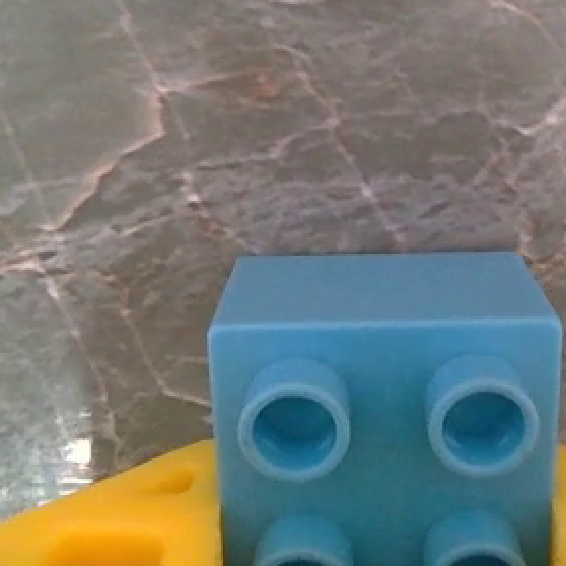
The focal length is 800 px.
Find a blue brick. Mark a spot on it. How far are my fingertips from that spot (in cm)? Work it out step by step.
Where the fingertips would meet: at (385, 487), depth: about 9.4 cm
Blue brick: at (388, 384), depth: about 7.1 cm
Ahead = object depth - fingertip depth = 7.1 - 9.4 = -2.3 cm
Right of the fingertips: about 0.0 cm
Down from the fingertips: about -1.8 cm
Total distance = sqrt(ahead^2 + right^2 + down^2) = sqrt((-2.3)^2 + 0.0^2 + (-1.8)^2) = 2.9 cm
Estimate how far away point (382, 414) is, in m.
0.07
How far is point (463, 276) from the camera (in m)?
0.08
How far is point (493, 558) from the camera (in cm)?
7.5
